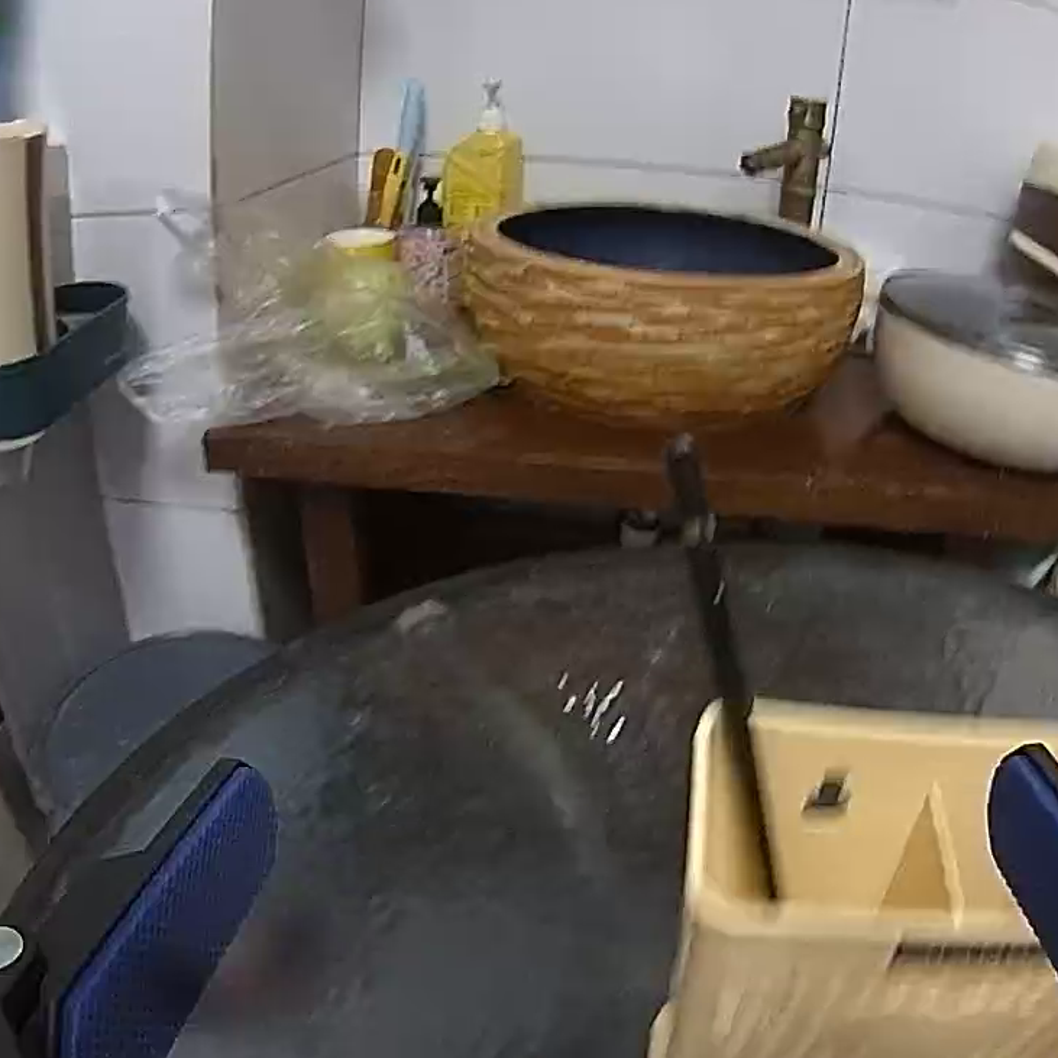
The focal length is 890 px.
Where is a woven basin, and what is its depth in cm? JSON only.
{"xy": [618, 310], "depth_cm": 69.9}
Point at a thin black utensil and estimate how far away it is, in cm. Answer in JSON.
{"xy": [730, 695], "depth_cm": 22.8}
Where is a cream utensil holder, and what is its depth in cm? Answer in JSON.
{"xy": [883, 1009], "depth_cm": 19.3}
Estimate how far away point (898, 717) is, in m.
0.476
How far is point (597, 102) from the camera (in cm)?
101.4
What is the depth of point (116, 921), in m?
0.070
